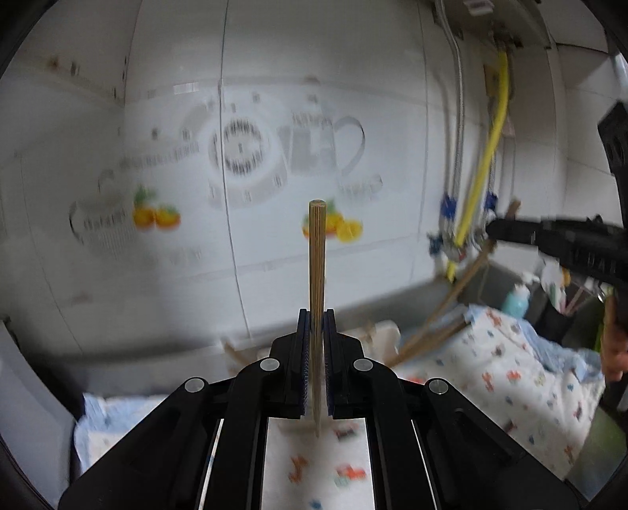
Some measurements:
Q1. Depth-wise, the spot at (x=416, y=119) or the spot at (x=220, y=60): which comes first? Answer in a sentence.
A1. Of the spot at (x=416, y=119) and the spot at (x=220, y=60), the lower depth value goes to the spot at (x=220, y=60).

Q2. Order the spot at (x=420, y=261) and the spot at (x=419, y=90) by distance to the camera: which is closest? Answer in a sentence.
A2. Looking at the spot at (x=420, y=261) and the spot at (x=419, y=90), what sits nearer the lens is the spot at (x=419, y=90).

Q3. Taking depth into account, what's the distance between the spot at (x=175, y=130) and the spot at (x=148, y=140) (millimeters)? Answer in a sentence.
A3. The straight-line distance between the spot at (x=175, y=130) and the spot at (x=148, y=140) is 35 mm.

